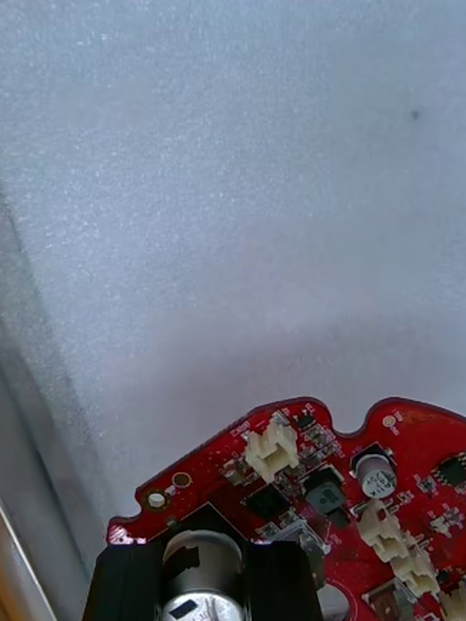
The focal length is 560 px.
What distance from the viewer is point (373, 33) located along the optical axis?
124 mm

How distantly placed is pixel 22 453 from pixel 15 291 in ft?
0.151

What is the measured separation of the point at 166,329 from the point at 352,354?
0.051m

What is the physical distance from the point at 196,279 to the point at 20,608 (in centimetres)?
12.0

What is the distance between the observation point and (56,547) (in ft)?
0.539

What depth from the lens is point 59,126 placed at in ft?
0.395

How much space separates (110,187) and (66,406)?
0.059 m

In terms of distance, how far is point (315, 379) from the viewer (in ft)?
0.513

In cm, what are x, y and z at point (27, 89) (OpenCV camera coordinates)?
(-4.4, -4.7, 11.7)

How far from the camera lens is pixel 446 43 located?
127 mm

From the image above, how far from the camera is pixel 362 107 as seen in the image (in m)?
0.130

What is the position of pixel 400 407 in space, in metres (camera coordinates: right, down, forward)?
(0.031, 0.018, 0.105)

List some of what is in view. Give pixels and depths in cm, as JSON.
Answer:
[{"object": "board", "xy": [419, 524], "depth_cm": 11.4}]

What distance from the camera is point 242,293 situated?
0.143m

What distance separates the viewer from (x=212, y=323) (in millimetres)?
145

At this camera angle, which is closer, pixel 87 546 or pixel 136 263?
pixel 136 263

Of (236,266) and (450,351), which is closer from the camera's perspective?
(236,266)

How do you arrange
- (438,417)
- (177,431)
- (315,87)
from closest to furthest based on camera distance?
1. (438,417)
2. (315,87)
3. (177,431)
